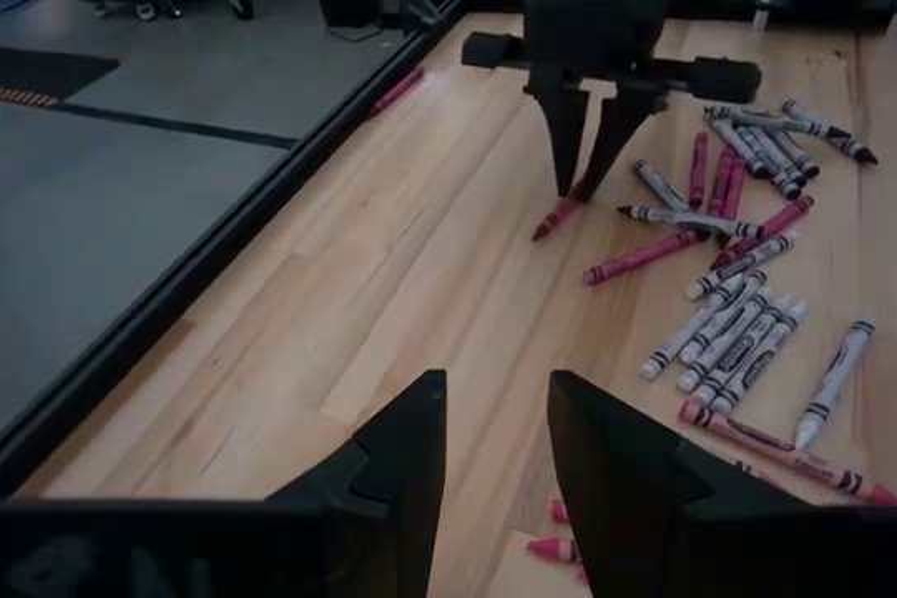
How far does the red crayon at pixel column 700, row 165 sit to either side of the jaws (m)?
Roughly 0.164 meters to the right.
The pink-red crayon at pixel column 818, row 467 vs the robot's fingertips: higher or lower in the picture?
The pink-red crayon at pixel column 818, row 467 is lower in the picture.
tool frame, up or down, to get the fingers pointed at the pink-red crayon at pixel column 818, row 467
Shift down.
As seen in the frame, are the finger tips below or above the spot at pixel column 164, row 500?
The finger tips appear above the spot at pixel column 164, row 500 in the frame.
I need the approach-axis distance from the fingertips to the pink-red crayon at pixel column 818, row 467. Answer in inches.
3.9 inches more.
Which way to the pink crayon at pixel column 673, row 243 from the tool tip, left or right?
Looks like right.
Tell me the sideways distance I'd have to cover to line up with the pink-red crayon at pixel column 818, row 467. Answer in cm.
Estimate: 15.0 centimeters to the right.
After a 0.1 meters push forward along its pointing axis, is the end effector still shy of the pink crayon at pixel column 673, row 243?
Yes.
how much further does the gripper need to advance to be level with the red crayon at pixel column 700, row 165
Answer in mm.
295 millimeters along the approach axis.
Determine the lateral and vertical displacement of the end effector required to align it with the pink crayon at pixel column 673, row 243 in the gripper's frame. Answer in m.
Shift 0.125 meters to the right and 0.023 meters down.
